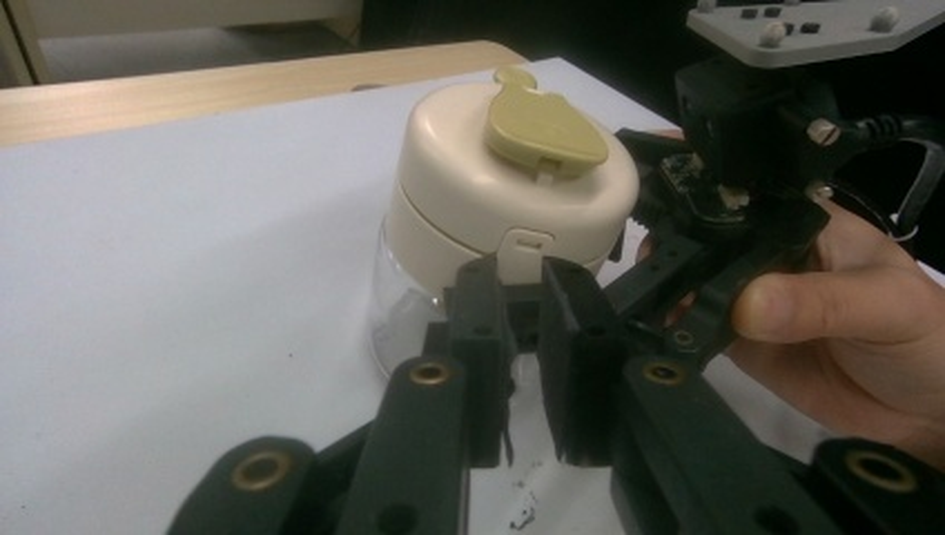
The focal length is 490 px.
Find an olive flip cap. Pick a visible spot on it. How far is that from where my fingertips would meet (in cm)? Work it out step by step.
Where the fingertips would meet: pixel (513, 299), depth ≈ 11.4 cm
Olive flip cap: pixel (544, 123), depth ≈ 13.7 cm
Ahead = object depth - fingertip depth = 13.7 - 11.4 = 2.3 cm
Right of the fingertips ≈ 1.1 cm
Down from the fingertips ≈ -4.8 cm
Distance = √(ahead² + right² + down²) = √(2.3² + 1.1² + (-4.8)²) = 5.4 cm
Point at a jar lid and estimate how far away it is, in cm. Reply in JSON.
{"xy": [507, 177], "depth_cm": 13.4}
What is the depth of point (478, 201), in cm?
13.3
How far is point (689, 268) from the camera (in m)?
0.15
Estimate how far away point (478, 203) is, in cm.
13.3
